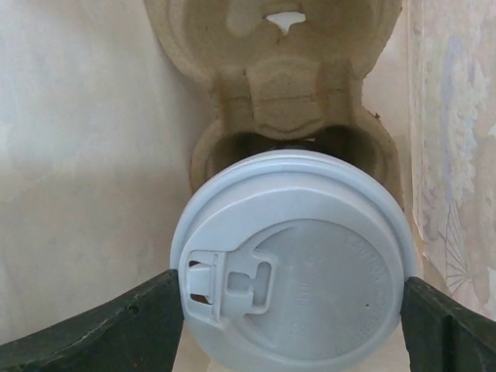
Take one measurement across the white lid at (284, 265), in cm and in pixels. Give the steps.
True size ≈ 7.7 cm
Edges: (181, 293), (410, 233)
Size in pixels = √((410 - 181)² + (293 - 233)²) = 237 px
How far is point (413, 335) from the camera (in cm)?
12.7
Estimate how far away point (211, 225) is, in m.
0.125
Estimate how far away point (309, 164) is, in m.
0.128
